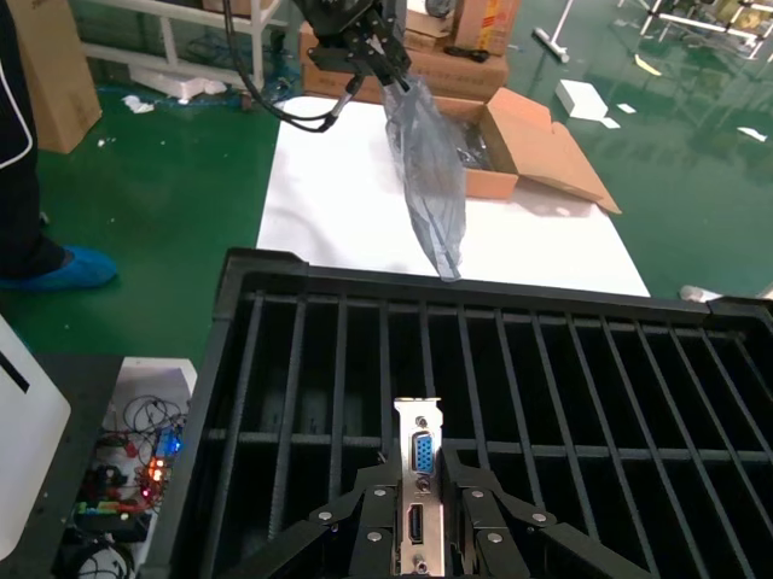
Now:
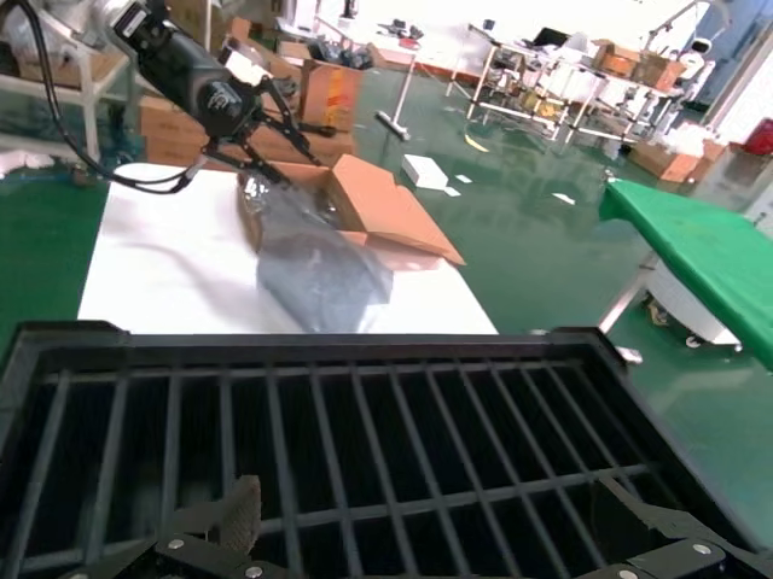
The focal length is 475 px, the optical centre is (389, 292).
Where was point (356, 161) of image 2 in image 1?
[513, 95]
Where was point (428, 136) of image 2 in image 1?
[590, 57]
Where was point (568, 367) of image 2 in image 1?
[728, 339]
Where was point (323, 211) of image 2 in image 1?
[473, 149]
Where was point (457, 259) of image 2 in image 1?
[610, 207]
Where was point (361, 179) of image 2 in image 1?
[517, 116]
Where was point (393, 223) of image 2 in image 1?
[546, 165]
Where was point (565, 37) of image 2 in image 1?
out of view
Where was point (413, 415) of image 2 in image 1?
[551, 365]
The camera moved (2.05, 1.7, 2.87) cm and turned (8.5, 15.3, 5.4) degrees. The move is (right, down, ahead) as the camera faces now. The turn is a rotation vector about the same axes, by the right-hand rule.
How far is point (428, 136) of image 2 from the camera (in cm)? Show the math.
Match in image 1: (590, 57)
Lens distortion: small
With the camera's turn undone = (590, 57) rotated by (-8.5, -15.3, -5.4) degrees = (429, 141)
Shift in y = 141 − 136 = 5 px, too small to triangulate
Depth ≈ 371.6 cm
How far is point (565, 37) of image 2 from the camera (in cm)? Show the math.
Match in image 1: out of view, so can't triangulate
Depth ≈ 426.0 cm
